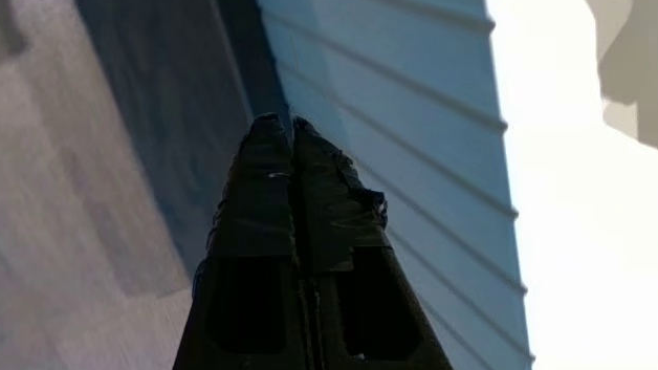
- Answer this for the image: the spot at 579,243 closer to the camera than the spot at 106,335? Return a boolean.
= true
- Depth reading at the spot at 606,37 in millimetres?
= 298
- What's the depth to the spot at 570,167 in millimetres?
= 320
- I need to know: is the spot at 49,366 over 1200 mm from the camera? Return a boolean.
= false
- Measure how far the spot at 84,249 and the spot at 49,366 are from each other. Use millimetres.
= 118
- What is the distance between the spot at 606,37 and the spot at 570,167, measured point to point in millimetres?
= 58
